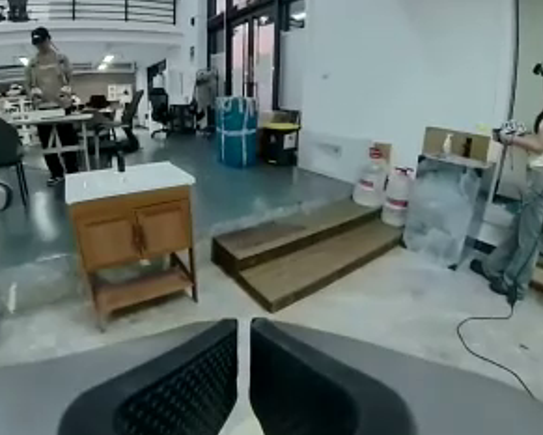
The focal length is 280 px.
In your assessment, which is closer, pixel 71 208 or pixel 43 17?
pixel 71 208

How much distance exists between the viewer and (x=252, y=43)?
14.907 ft

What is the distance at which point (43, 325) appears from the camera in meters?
1.26

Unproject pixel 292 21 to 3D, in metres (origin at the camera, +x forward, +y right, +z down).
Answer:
(3.830, 0.372, -3.050)

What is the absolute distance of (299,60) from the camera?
3862 millimetres

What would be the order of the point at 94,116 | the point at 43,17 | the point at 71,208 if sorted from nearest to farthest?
the point at 71,208 → the point at 94,116 → the point at 43,17

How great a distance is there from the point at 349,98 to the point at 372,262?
1.89m

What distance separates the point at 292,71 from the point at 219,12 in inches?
111.48

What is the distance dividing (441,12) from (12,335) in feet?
12.92

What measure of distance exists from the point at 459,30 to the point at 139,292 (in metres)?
3.16

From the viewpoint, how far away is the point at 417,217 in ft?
7.18

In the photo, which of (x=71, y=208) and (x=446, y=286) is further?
(x=446, y=286)

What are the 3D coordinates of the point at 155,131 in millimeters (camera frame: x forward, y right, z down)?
(6150, -2733, -2015)

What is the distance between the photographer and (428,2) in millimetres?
2024

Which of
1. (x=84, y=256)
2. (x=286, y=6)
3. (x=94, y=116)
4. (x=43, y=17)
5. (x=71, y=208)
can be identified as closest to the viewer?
(x=71, y=208)

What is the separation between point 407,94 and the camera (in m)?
2.47

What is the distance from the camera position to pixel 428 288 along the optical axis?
6.013 feet

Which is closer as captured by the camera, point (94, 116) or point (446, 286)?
point (446, 286)

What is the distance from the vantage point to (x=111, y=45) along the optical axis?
5560mm

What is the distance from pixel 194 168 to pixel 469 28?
10.562 ft

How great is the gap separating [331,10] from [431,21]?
128.4cm

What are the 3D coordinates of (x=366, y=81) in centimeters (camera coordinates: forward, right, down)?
(276.9, 104.3, -143.7)

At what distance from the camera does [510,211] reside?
81.68 inches
